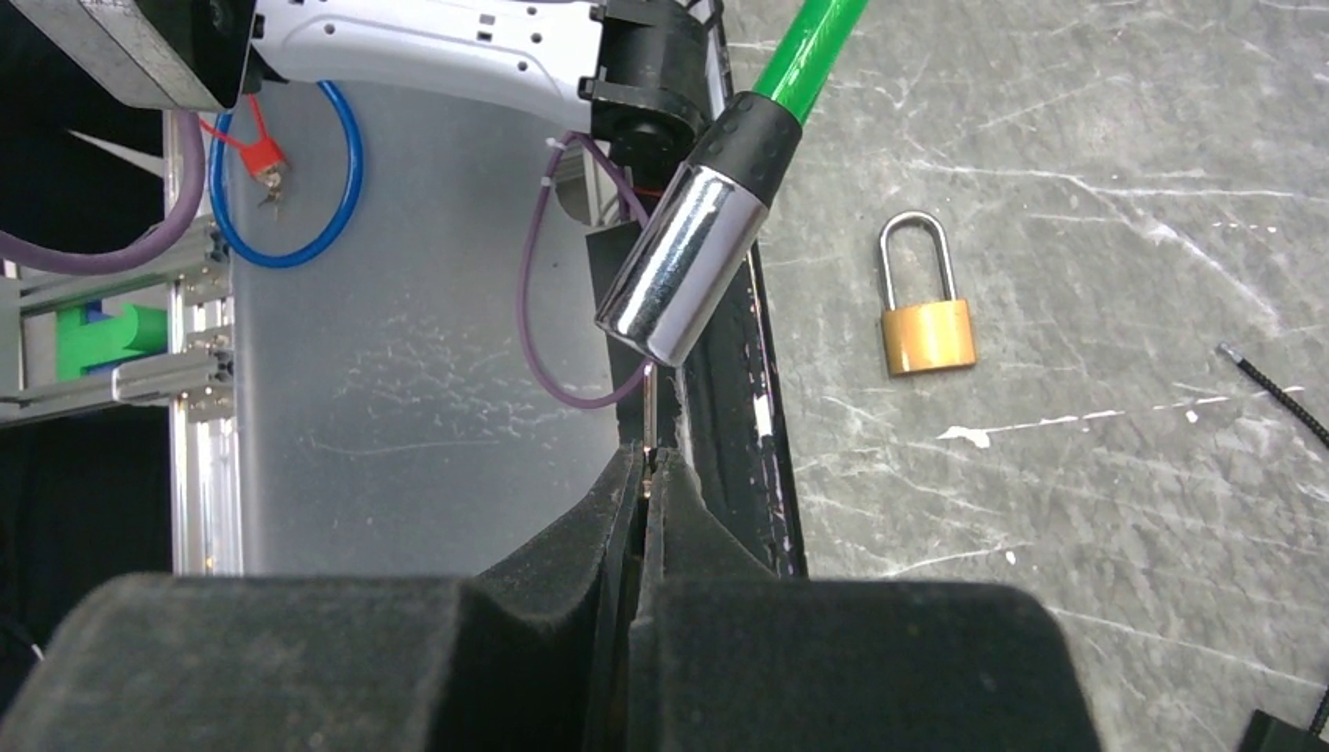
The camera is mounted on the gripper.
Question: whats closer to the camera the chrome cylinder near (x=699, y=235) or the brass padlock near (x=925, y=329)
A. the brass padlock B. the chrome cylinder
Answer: B.

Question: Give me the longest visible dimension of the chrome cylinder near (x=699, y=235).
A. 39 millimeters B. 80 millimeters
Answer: A.

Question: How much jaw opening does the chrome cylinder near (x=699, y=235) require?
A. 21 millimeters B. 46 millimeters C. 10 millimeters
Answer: A.

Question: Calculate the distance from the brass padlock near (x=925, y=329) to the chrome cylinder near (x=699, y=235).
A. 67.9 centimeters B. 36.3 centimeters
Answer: B.

